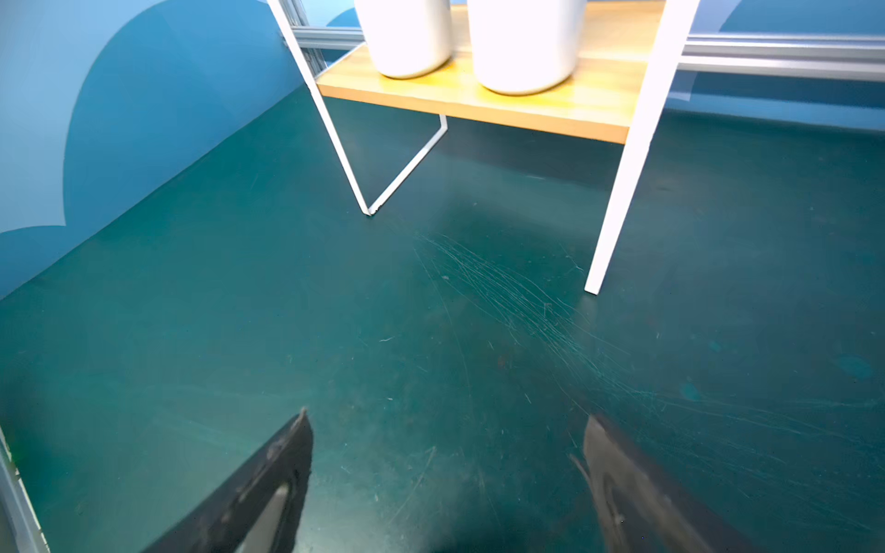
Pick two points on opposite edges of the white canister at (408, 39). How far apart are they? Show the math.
True span ≈ 7.2 cm
Edge pixels: (364, 39), (451, 39)
Apparent span = 451 - 364 = 87 px
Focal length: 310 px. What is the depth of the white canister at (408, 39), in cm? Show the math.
Depth = focal length · true span / apparent span = 310 · 7.2 / 87 = 25.7 cm
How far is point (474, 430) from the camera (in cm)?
25.0
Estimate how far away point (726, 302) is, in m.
0.279
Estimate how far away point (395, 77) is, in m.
0.278
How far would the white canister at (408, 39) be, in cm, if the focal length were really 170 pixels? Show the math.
Depth = focal length · true span / apparent span = 170 · 7.2 / 87 = 14.1 cm
